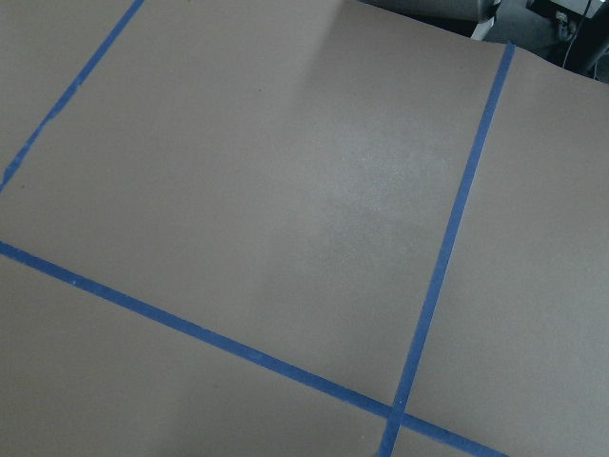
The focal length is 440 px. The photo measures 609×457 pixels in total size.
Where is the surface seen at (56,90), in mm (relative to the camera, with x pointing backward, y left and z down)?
(-444, 252, -138)

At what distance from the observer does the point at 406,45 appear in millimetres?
483

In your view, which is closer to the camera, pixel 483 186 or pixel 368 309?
pixel 368 309

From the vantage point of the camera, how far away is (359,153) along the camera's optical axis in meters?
0.43

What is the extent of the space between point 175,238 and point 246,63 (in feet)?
0.67

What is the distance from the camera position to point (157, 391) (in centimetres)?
34.7

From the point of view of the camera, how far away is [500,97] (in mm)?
463

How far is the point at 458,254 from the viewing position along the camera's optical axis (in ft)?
1.31

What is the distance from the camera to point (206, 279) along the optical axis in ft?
1.25

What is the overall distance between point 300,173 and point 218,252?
0.354 ft

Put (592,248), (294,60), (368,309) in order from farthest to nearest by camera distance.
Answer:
(294,60) > (592,248) > (368,309)

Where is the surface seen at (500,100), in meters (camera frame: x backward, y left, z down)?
(-0.461, -0.204, -0.133)

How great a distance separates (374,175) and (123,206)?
0.24 meters

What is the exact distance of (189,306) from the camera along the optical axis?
0.37 meters

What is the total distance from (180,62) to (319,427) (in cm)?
37.8

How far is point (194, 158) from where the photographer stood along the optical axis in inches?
16.65

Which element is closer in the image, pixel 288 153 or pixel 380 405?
pixel 380 405

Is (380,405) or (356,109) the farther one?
(356,109)

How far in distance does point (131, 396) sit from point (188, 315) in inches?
2.92

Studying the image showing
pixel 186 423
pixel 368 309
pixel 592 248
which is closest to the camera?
pixel 186 423

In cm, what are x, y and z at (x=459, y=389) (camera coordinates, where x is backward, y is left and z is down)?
(-35.6, -12.4, 13.2)

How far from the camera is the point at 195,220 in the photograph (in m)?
0.40

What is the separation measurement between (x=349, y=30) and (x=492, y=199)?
240 millimetres
